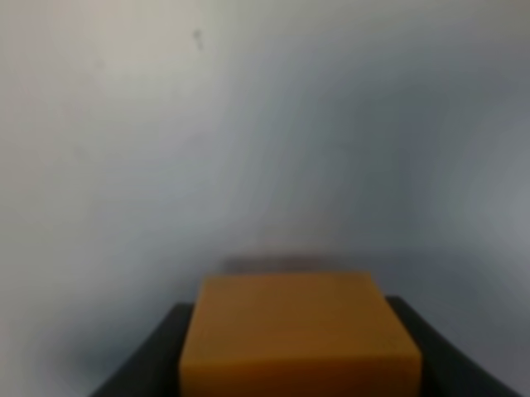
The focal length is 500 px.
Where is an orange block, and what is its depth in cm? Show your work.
Location: (302, 334)
Endpoints: (188, 334), (407, 334)
Size in the image = 407 - 188 = 219 px
True size: about 4.5 cm
Depth = focal length * true size / size in the image = 500 * 4.5 / 219 = 10.3 cm
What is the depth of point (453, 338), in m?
0.12
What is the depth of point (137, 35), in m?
0.12
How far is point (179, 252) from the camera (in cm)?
14.0
